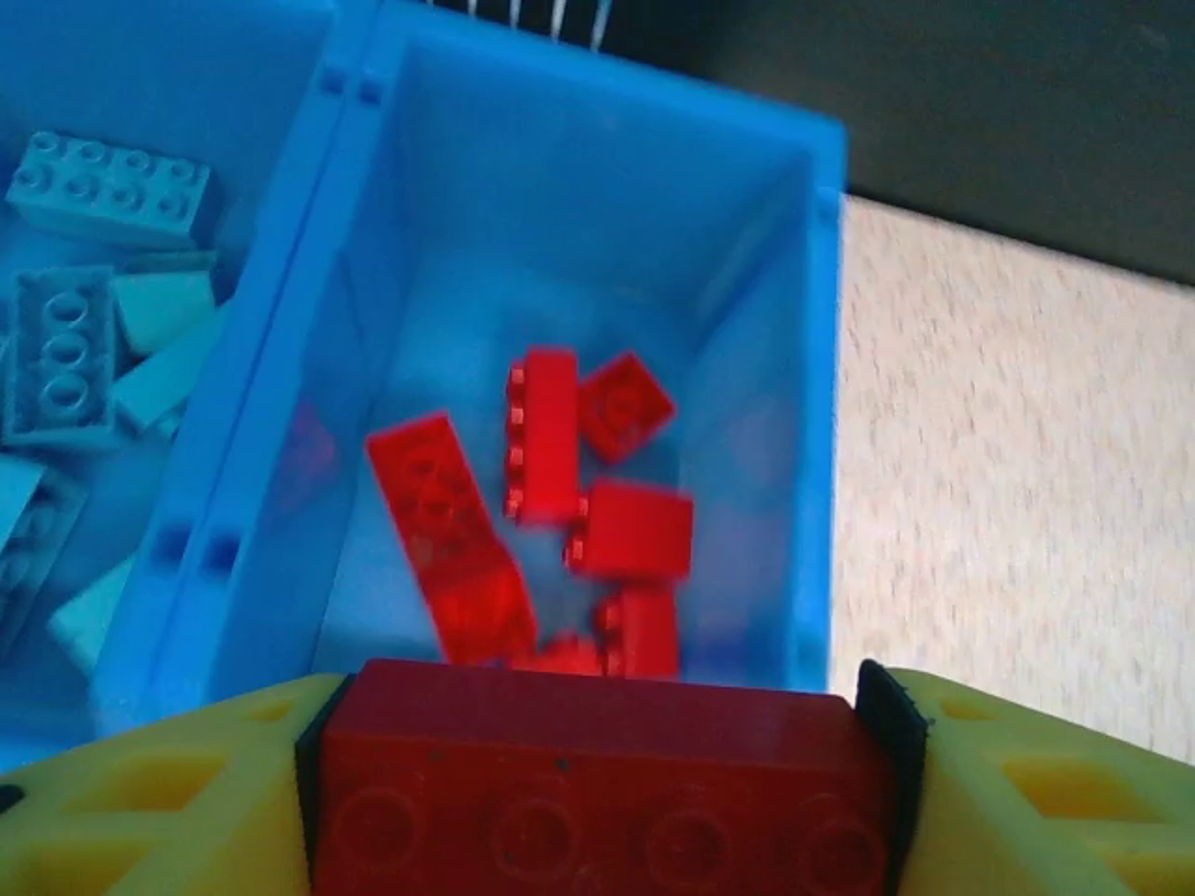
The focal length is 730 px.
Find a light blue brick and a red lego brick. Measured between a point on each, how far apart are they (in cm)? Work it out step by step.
Light blue brick: pixel (77, 187), depth ≈ 27.2 cm
Red lego brick: pixel (471, 779), depth ≈ 7.0 cm
Offset in the image plane ≈ 22.6 cm
Depth offset = 27.2 - 7.0 = 20.2 cm
Total distance = √(offset in the image plane² + depth offset²) = √(22.6² + 20.2²) = 30.3 cm
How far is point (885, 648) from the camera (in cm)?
30.5
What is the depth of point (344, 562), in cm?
26.7
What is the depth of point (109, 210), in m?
0.27
